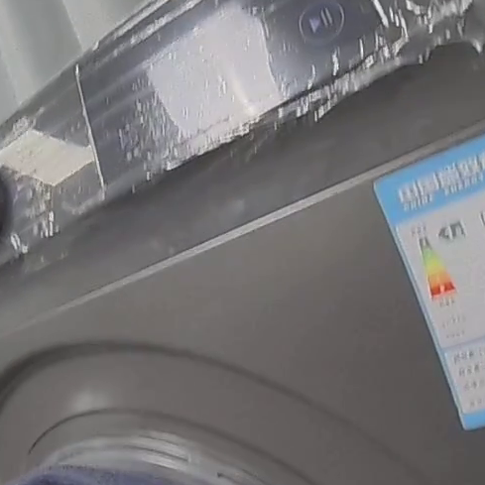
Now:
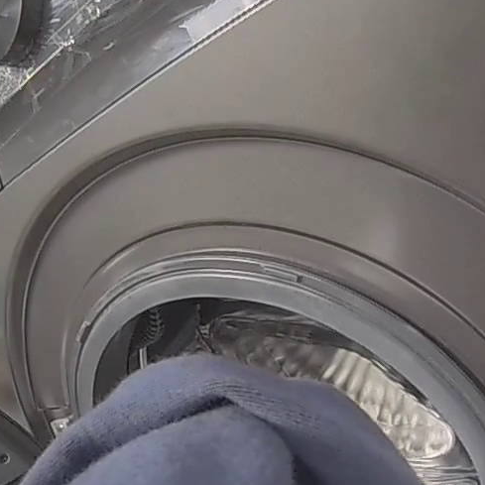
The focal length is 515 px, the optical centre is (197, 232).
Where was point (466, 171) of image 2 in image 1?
[360, 412]
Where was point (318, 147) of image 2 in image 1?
[237, 374]
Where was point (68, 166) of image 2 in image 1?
[24, 347]
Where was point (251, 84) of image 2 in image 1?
[181, 316]
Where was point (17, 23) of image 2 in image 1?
out of view
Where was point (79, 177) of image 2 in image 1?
[34, 357]
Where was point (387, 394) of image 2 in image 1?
out of view
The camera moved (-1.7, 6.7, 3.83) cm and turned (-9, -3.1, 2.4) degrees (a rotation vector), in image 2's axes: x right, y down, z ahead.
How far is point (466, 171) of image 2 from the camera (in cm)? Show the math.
In image 1: (360, 412)
Lens distortion: too large to triangulate
Depth by eye ≈ 18.7 cm
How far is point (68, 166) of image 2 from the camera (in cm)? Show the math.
In image 1: (24, 347)
Lens distortion: too large to triangulate
Depth by eye ≈ 30.0 cm
